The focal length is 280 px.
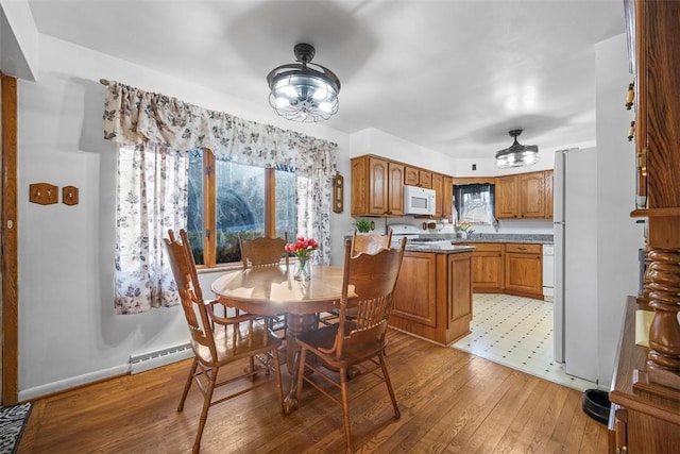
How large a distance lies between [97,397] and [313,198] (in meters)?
2.51

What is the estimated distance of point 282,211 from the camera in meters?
3.33

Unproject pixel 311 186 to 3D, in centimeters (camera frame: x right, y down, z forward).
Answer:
(-34, -49, 342)

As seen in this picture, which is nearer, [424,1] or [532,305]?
[424,1]

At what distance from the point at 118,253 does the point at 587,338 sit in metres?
3.55

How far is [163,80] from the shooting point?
242 centimetres

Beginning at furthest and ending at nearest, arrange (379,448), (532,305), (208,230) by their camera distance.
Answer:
(532,305), (208,230), (379,448)

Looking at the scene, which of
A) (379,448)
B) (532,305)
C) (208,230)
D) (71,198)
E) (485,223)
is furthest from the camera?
(485,223)

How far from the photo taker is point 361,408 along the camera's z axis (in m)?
1.74

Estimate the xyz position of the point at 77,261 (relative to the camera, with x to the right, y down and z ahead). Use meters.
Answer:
(-1.89, 0.24, 2.04)

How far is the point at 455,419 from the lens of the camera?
5.41 ft

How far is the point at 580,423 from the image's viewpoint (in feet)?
5.28

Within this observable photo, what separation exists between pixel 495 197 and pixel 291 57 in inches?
175

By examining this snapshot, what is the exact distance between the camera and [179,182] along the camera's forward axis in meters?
2.43

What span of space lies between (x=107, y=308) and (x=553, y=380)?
3.34m

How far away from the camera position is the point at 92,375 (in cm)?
206

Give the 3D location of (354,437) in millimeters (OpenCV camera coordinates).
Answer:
(76, 1118, 1508)

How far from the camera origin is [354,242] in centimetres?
282

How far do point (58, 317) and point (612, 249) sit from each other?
12.5 ft

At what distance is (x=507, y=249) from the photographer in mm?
4613

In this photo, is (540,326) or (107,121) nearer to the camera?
(107,121)

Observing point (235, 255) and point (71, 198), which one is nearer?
point (71, 198)

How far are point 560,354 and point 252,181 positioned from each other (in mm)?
3228
